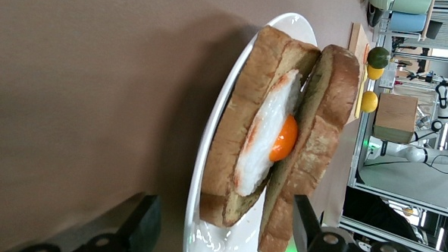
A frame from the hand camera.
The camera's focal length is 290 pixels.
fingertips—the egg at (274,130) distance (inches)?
2.0 inches
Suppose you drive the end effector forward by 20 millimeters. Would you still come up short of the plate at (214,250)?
Yep
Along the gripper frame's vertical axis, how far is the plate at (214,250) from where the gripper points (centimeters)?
Down: 4.9 centimeters
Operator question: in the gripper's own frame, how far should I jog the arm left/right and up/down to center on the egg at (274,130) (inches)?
Right: 1.1 inches; up: 1.5 inches
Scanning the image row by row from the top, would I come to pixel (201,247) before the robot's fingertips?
Nope
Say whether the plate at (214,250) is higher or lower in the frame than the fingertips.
Lower
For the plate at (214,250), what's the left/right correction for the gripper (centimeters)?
Left: 1.1 centimeters
